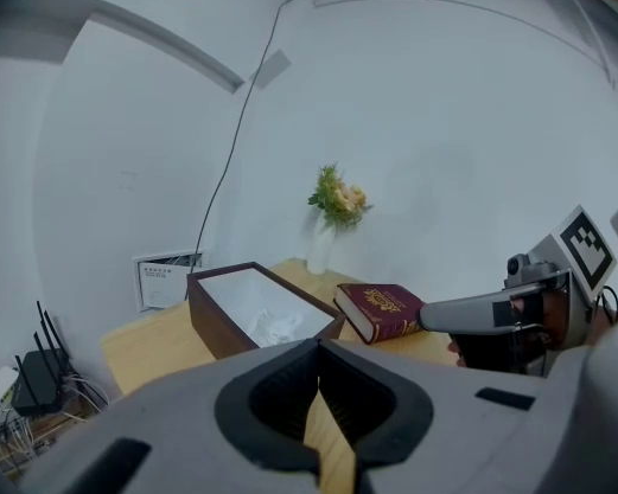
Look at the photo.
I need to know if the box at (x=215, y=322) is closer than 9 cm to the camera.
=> no
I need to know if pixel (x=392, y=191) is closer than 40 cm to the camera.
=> no
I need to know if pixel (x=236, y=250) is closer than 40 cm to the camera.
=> no
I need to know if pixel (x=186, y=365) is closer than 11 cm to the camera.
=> no
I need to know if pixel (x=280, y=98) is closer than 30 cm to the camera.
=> no
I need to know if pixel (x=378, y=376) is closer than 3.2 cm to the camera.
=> no
